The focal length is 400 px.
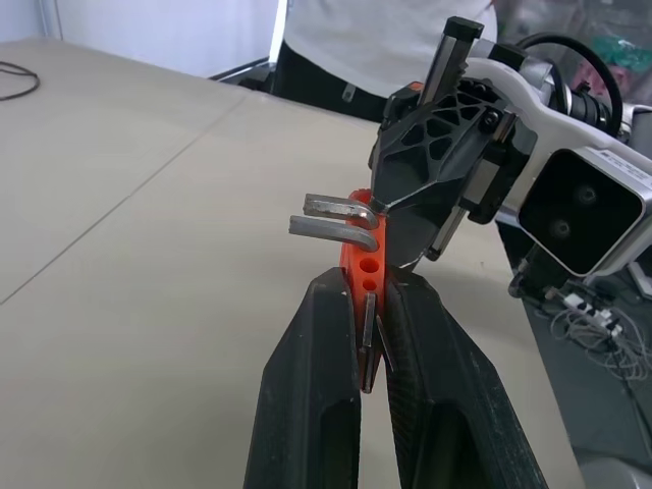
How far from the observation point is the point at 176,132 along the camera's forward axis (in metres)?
0.51

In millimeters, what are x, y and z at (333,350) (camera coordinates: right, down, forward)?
(1, 17, 65)

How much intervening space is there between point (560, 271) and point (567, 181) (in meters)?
0.06

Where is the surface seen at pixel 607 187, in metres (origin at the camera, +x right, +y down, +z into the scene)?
(0.101, -0.021, 0.143)

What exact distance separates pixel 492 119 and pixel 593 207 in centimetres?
5.1

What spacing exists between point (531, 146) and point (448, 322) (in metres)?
0.11

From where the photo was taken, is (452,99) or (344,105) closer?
(452,99)

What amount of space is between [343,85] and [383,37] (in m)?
0.11

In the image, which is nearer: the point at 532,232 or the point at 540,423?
the point at 532,232

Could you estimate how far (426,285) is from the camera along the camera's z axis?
0.267ft

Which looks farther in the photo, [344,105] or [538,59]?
[344,105]

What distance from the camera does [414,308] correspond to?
74 millimetres

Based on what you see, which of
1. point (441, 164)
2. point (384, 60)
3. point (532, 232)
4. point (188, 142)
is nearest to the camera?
point (441, 164)

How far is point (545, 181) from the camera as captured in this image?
0.528 feet

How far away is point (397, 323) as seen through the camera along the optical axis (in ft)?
0.24

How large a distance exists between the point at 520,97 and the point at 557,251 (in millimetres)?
65

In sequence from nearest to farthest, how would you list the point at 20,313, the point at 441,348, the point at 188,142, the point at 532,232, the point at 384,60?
1. the point at 441,348
2. the point at 532,232
3. the point at 20,313
4. the point at 188,142
5. the point at 384,60

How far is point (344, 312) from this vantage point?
0.236ft

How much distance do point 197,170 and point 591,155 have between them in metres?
0.38

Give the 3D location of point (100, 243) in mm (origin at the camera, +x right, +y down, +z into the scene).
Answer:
(-183, -2, 321)

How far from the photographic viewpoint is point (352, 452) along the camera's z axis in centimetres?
6.1

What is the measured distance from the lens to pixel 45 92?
1.757 ft

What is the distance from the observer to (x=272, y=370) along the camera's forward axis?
0.07 meters
